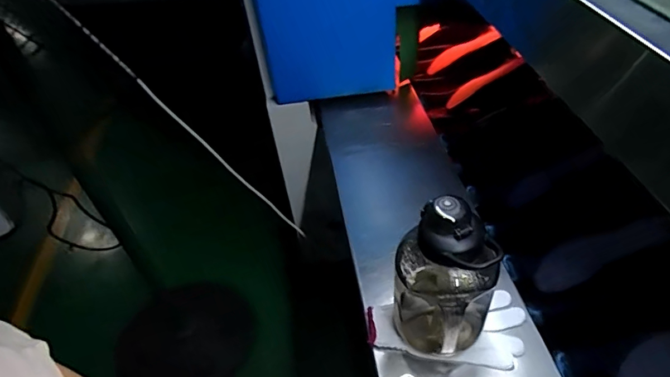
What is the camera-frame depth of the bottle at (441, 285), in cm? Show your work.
Opposite edges: (463, 199), (416, 352)
Real size across the view ~ 19.9 cm
Size in the image = sqrt((463 - 416)**2 + (352 - 199)**2) = 160 px
Focal length ~ 440 px
Depth = focal length * real size / size in the image = 440 * 19.9 / 160 = 54.7 cm
